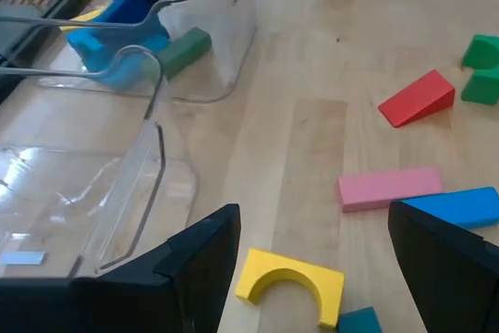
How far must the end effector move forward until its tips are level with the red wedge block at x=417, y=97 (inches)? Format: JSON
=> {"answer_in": 6.7}
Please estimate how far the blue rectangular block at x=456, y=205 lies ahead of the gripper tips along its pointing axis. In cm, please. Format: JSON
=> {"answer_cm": 9.0}
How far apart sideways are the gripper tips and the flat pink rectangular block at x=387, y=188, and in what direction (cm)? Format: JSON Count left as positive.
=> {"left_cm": -6.3}
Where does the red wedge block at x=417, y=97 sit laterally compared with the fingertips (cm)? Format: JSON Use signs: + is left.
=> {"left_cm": -10.3}
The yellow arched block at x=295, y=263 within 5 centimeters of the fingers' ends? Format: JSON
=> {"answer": false}
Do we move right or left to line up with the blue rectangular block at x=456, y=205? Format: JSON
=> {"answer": "right"}
